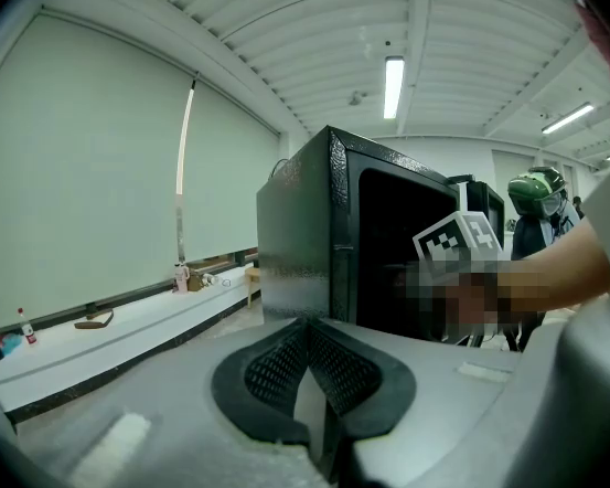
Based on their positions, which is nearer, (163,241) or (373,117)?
(163,241)

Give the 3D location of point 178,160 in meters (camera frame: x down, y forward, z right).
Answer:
(-0.757, 1.200, -1.163)

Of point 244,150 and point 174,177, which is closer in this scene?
point 174,177

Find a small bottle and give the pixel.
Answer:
(24,327)

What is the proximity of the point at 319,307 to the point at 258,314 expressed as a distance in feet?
5.798

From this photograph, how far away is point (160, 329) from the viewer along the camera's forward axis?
93.7cm

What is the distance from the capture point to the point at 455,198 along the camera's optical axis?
275mm

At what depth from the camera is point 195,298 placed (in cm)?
123.8

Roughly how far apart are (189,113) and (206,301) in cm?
184.1

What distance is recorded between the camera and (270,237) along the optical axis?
0.302 metres

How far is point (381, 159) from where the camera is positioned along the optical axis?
157 millimetres

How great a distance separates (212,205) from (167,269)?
796 millimetres

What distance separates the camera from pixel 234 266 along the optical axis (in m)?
1.987

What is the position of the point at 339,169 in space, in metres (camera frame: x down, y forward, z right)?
(-0.064, 0.134, 0.029)

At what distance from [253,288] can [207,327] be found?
64.6 cm

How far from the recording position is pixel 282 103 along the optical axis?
2192mm

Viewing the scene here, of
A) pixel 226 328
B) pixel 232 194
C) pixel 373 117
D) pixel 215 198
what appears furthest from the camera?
pixel 373 117

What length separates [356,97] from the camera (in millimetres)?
1684
